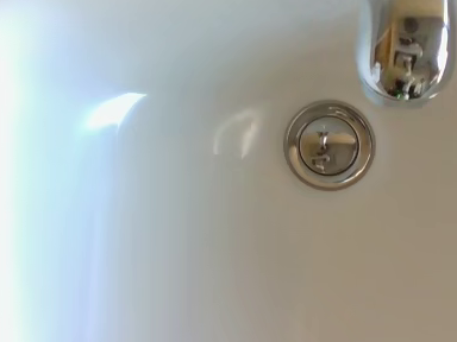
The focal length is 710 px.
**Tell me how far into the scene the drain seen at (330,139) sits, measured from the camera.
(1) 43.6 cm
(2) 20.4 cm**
1

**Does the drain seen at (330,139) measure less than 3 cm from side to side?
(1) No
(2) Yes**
1

